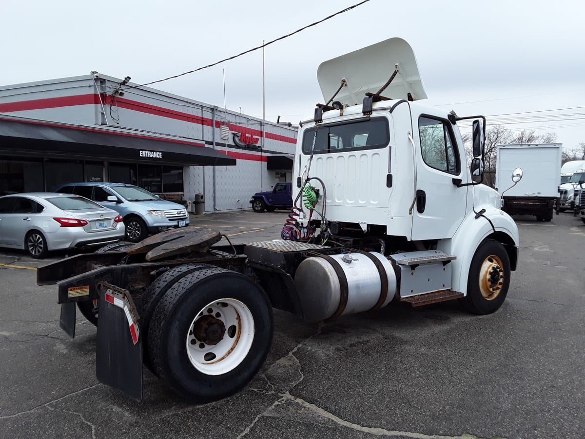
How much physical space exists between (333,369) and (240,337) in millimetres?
953

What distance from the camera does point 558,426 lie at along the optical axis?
2.95m

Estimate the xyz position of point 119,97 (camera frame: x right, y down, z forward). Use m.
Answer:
(-7.21, -5.06, 17.59)

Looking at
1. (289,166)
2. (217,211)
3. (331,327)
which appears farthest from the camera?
(289,166)

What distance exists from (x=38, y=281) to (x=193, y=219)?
1618cm

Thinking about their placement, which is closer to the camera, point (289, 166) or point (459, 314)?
point (459, 314)

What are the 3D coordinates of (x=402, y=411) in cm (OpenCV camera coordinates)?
(82, 142, 312)

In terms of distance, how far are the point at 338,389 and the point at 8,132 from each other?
12864 millimetres

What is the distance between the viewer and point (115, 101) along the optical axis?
17469mm

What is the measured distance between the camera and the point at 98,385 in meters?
3.52

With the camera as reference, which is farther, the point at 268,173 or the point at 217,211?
the point at 268,173

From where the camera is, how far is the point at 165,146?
18625 millimetres

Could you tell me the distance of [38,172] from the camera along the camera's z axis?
15703 millimetres

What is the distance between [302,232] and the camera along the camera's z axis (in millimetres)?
5684

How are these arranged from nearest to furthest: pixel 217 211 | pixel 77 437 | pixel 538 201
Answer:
pixel 77 437 < pixel 538 201 < pixel 217 211

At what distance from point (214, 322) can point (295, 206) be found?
2676 millimetres

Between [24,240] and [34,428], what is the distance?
790cm

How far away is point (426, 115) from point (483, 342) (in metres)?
2.60

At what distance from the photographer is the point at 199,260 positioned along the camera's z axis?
366 centimetres

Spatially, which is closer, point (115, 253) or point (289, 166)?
point (115, 253)

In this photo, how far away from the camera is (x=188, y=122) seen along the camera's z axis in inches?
850

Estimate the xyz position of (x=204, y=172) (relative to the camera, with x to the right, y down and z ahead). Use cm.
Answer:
(-475, -254, 2283)

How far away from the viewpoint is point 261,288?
11.5 feet
